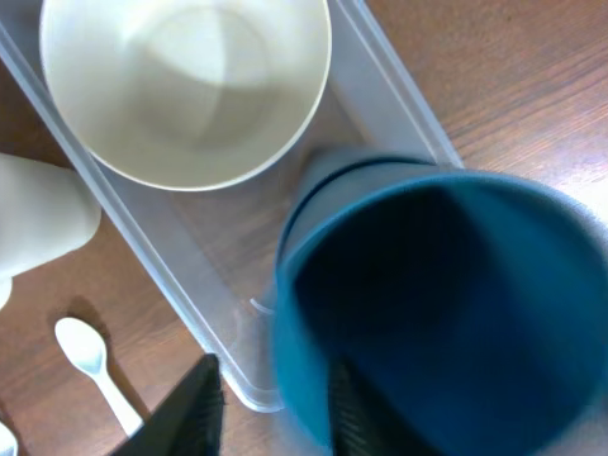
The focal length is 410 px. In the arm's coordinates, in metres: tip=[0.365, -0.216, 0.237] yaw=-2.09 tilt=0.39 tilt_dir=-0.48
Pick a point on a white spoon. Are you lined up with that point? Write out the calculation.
White spoon: at (81, 342)
Going straight down, the gripper lands at: (282, 251)
Gap right in the picture: about -0.167 m
Gap up in the picture: about -0.078 m
Picture right, in the arm's axes = (cos(yaw), sin(yaw)) = (cos(-2.09), sin(-2.09)) = (-0.496, -0.868)
Picture up, in the arm's axes = (-sin(yaw), cos(yaw)) = (0.868, -0.496)
Move = gap right * picture right + gap up * picture up = -0.167 * (-0.496, -0.868) + (-0.078) * (0.868, -0.496) = (0.015, 0.184) m
Goal = tip + move = (0.365, -0.216) + (0.015, 0.184) = (0.380, -0.032) m
Length of the move = sqrt(0.015^2 + 0.184^2) = 0.185 m
Lined up (within 0.02 m)? 0.185 >= 0.02, so no
